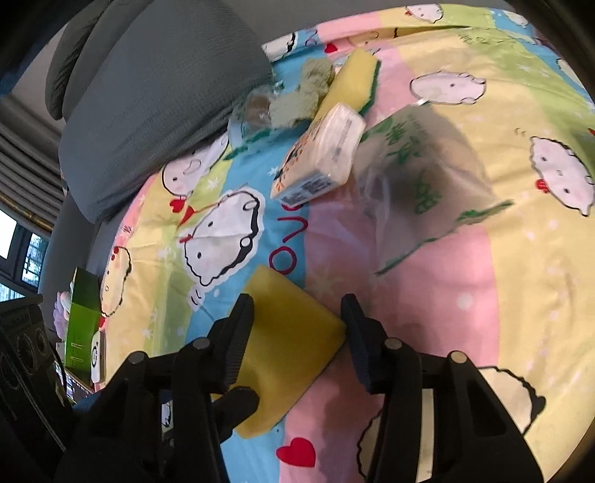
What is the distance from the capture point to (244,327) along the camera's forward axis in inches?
3.81

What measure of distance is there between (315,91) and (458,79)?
0.492ft

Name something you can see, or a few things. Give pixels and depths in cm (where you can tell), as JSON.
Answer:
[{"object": "ribbed grey cushion", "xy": [156, 93], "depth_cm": 23.9}, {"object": "crinkled clear plastic bag", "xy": [420, 178]}, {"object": "fuzzy green cloth", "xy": [301, 100], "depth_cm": 15.2}]

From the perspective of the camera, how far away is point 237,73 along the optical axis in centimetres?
25.3

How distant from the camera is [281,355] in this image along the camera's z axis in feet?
0.328

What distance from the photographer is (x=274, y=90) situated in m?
0.215

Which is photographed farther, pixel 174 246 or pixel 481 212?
pixel 174 246

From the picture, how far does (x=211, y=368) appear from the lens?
65 mm

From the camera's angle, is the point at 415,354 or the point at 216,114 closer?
the point at 415,354

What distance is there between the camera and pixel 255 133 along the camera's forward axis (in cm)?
18.9

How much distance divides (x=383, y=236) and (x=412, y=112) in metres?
0.066

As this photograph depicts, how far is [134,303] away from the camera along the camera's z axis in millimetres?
251

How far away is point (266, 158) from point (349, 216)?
125 mm

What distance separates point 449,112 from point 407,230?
0.140 metres

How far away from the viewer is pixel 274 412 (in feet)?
0.312

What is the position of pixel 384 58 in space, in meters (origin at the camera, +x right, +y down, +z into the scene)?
(0.109, -0.237, 0.207)

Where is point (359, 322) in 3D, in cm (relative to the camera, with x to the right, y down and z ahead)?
(2.5, 3.4, 8.9)

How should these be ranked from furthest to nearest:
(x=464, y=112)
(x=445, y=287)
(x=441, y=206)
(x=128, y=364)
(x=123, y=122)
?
(x=123, y=122) → (x=464, y=112) → (x=445, y=287) → (x=441, y=206) → (x=128, y=364)
